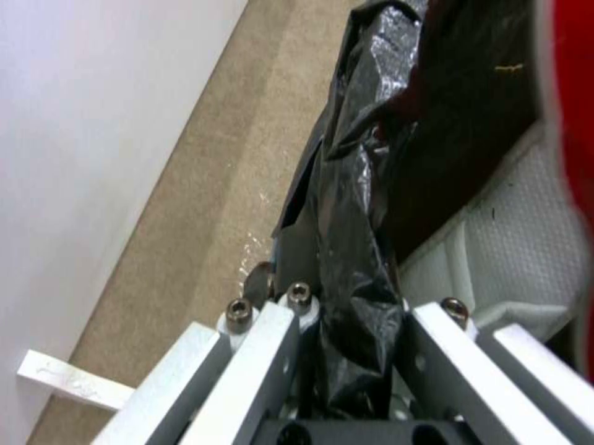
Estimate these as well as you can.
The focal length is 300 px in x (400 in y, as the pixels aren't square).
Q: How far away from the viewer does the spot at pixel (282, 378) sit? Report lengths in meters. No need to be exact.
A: Relative to the camera, the spot at pixel (282, 378) sits at a depth of 0.08 m.
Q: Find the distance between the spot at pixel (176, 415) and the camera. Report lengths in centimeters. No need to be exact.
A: The distance from the camera to the spot at pixel (176, 415) is 7 cm.
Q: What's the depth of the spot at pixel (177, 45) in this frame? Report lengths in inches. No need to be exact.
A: The spot at pixel (177, 45) has a depth from the camera of 23 in.
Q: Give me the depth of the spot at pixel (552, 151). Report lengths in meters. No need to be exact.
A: The spot at pixel (552, 151) is at a depth of 0.19 m.
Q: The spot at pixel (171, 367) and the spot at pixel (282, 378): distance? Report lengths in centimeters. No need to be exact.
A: Between the spot at pixel (171, 367) and the spot at pixel (282, 378), the distance is 3 cm.
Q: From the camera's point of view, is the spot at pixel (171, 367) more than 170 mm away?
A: nope
